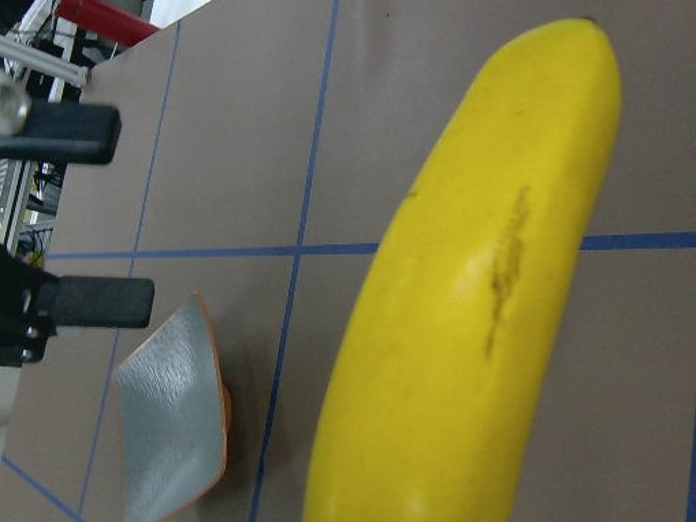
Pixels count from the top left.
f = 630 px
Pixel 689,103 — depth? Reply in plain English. Seen from the camera, pixel 689,103 lies at a depth of 41 centimeters.
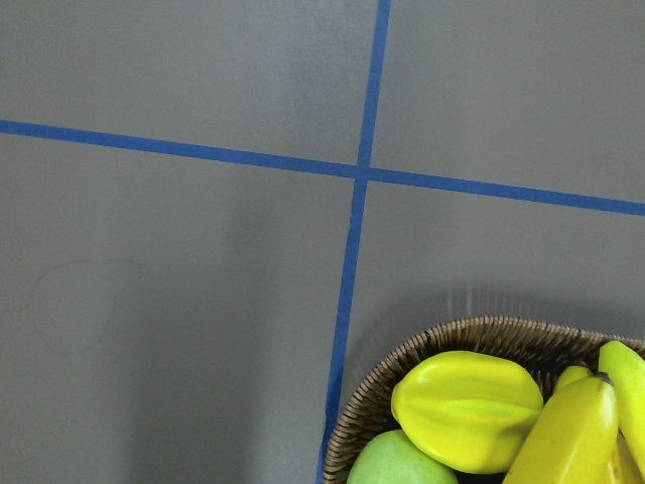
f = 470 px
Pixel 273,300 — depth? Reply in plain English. Seen from the camera, pixel 273,300 lies at a depth of 35 centimeters.
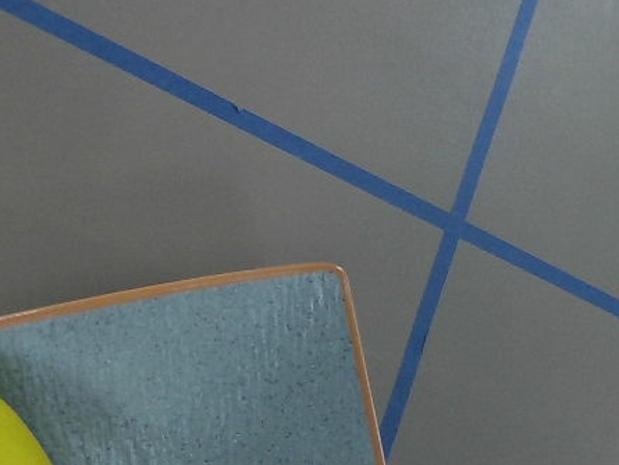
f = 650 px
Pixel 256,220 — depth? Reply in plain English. Seen from the camera, pixel 256,220 lies at a depth of 32 centimeters.
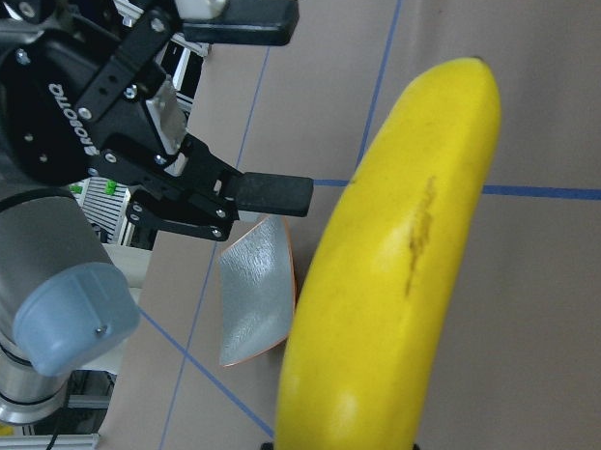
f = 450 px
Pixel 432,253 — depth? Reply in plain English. Seen from the camera, pixel 432,253 lies at a depth of 12 centimeters.
